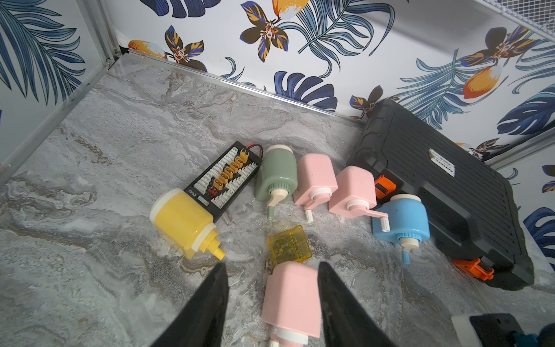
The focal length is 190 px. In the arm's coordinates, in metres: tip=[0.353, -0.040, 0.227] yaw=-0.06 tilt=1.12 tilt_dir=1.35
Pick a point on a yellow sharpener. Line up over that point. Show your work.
Yellow sharpener: at (183, 223)
Going straight down, the gripper lands at: (225, 299)
Offset right in the picture ≈ -0.065 m
Offset up in the picture ≈ 0.063 m
Picture right, in the arm's axes = (cos(yaw), sin(yaw)) = (cos(-0.06), sin(-0.06)) = (0.998, -0.060)
Picture up, in the arm's axes = (-sin(yaw), cos(yaw)) = (0.060, 0.998)
Move = offset right × picture right + offset up × picture up = -0.065 × (0.998, -0.060) + 0.063 × (0.060, 0.998) = (-0.061, 0.067) m
Goal = tip + move = (0.353, -0.040) + (-0.061, 0.067) = (0.292, 0.027) m
Length of the move = √((-0.061)² + 0.067²) = 0.091 m
Lined up before moving (within 0.02 m)? 0.091 ≥ 0.02, so no
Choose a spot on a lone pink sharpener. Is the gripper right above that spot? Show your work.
Lone pink sharpener: at (288, 297)
Going straight down, the gripper lands at: (225, 299)
Offset right in the picture ≈ 0.060 m
Offset up in the picture ≈ -0.001 m
Picture right, in the arm's axes = (cos(yaw), sin(yaw)) = (cos(-0.06), sin(-0.06)) = (0.998, -0.060)
Picture up, in the arm's axes = (-sin(yaw), cos(yaw)) = (0.060, 0.998)
Move = offset right × picture right + offset up × picture up = 0.060 × (0.998, -0.060) + (-0.001) × (0.060, 0.998) = (0.060, -0.005) m
Goal = tip + move = (0.353, -0.040) + (0.060, -0.005) = (0.413, -0.045) m
Length of the move = √(0.060² + (-0.005)²) = 0.060 m
Lined up (within 0.02 m)? 0.060 ≥ 0.02, so no
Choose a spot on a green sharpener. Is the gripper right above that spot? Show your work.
Green sharpener: at (274, 175)
Going straight down, the gripper lands at: (225, 299)
Offset right in the picture ≈ 0.044 m
Offset up in the picture ≈ 0.142 m
Picture right, in the arm's axes = (cos(yaw), sin(yaw)) = (cos(-0.06), sin(-0.06)) = (0.998, -0.060)
Picture up, in the arm's axes = (-sin(yaw), cos(yaw)) = (0.060, 0.998)
Move = offset right × picture right + offset up × picture up = 0.044 × (0.998, -0.060) + 0.142 × (0.060, 0.998) = (0.052, 0.139) m
Goal = tip + move = (0.353, -0.040) + (0.052, 0.139) = (0.405, 0.099) m
Length of the move = √(0.052² + 0.139²) = 0.148 m
Lined up (within 0.02 m)? 0.148 ≥ 0.02, so no
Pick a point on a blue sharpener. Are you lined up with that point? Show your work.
Blue sharpener: at (399, 216)
Going straight down, the gripper lands at: (225, 299)
Offset right in the picture ≈ 0.271 m
Offset up in the picture ≈ 0.110 m
Picture right, in the arm's axes = (cos(yaw), sin(yaw)) = (cos(-0.06), sin(-0.06)) = (0.998, -0.060)
Picture up, in the arm's axes = (-sin(yaw), cos(yaw)) = (0.060, 0.998)
Move = offset right × picture right + offset up × picture up = 0.271 × (0.998, -0.060) + 0.110 × (0.060, 0.998) = (0.277, 0.094) m
Goal = tip + move = (0.353, -0.040) + (0.277, 0.094) = (0.630, 0.054) m
Length of the move = √(0.277² + 0.094²) = 0.293 m
Lined up (within 0.02 m)? 0.293 ≥ 0.02, so no
